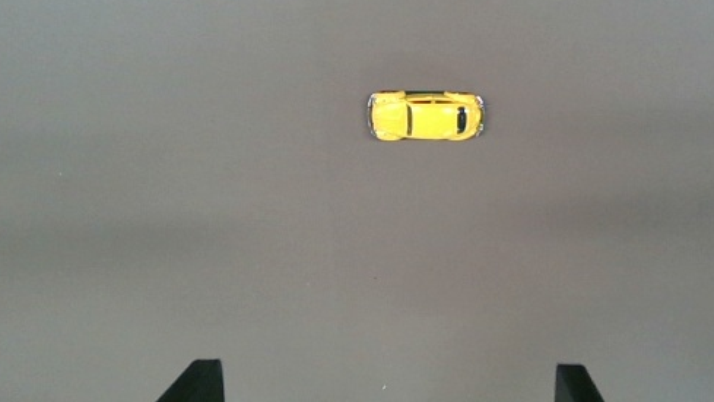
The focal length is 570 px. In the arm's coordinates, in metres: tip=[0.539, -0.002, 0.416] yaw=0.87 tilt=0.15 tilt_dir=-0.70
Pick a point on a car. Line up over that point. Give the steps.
Car: at (425, 117)
Going straight down, the gripper lands at: (415, 125)
Gap right in the image ≈ 0.010 m
Gap up in the image ≈ 0.007 m
Image right, in the arm's axes = (cos(yaw), sin(yaw)) = (cos(0.87), sin(0.87)) = (0.645, 0.764)
Image up, in the arm's axes = (-sin(yaw), cos(yaw)) = (-0.764, 0.645)
Move = gap right · image right + gap up · image up = 0.010 · (0.645, 0.764) + 0.007 · (-0.764, 0.645) = (0.001, 0.012) m
Goal = tip + move = (0.539, -0.002) + (0.001, 0.012) = (0.540, 0.010) m
Distance to move = √(0.001² + 0.012²) = 0.012 m
Already lined up (within 0.02 m)? 0.012 < 0.02, so yes
